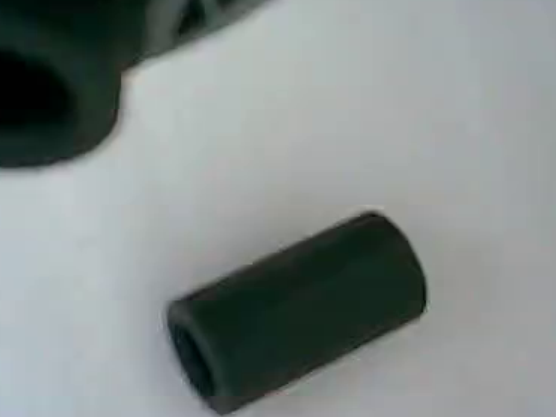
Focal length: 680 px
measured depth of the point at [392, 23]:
8.9 inches.
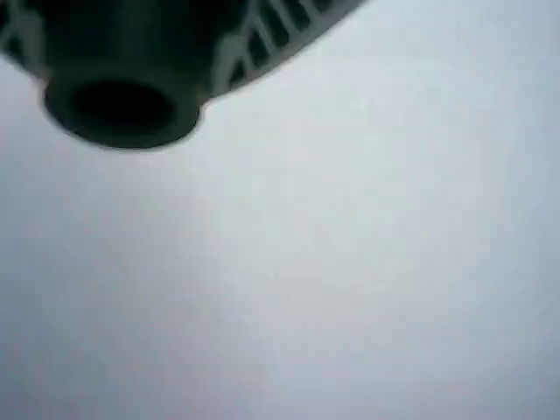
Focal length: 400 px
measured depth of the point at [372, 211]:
7.0 inches.
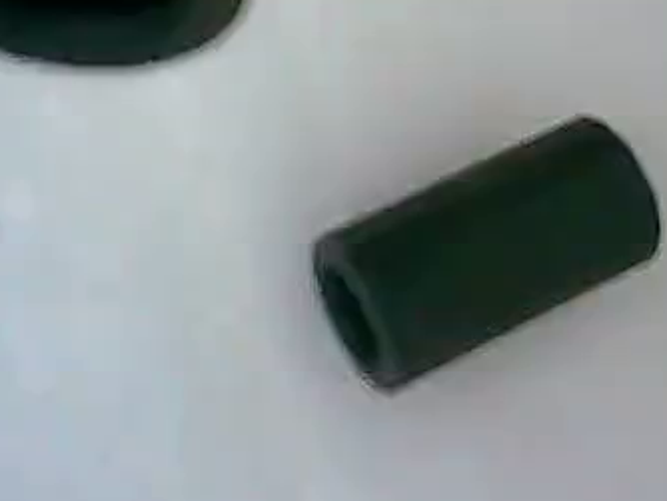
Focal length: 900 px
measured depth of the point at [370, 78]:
9.2 inches.
